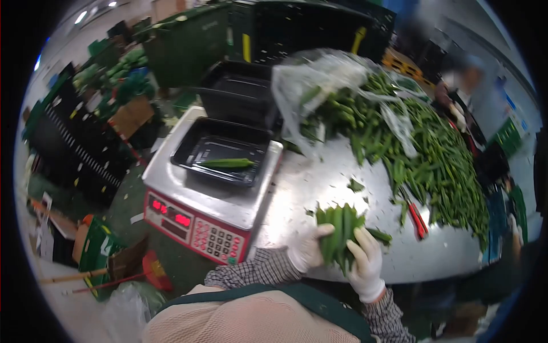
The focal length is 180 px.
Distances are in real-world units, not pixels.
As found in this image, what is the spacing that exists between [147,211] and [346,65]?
69.1 centimetres

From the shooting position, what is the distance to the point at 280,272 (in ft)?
0.973

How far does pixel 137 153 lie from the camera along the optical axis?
133.8 centimetres

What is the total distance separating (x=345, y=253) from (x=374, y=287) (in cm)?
9.8

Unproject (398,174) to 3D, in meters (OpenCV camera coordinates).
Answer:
(0.401, 0.005, 0.495)

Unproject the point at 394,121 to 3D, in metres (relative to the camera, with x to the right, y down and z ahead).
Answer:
(0.415, -0.186, 0.519)

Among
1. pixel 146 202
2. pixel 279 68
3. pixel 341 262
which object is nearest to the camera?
pixel 341 262

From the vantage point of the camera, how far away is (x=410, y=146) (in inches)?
20.21

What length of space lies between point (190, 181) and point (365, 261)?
15.29 inches

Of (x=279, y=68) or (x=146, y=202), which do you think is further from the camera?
(x=146, y=202)

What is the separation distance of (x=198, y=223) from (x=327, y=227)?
0.266m

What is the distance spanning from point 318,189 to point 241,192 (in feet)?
0.749

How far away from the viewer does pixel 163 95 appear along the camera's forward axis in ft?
5.848

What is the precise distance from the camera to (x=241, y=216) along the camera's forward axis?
0.324m

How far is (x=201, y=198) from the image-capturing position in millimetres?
336

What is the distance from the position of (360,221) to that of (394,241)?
22.6cm

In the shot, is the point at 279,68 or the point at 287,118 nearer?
the point at 279,68

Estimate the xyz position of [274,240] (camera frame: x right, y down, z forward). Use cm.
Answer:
(-1.5, 16.5, 40.6)

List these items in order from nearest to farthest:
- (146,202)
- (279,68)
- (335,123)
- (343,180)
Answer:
(279,68)
(146,202)
(343,180)
(335,123)

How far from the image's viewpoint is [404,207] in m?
0.461

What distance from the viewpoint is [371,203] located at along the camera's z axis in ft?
1.528

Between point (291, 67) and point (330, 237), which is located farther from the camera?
point (291, 67)

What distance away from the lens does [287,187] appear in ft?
1.574
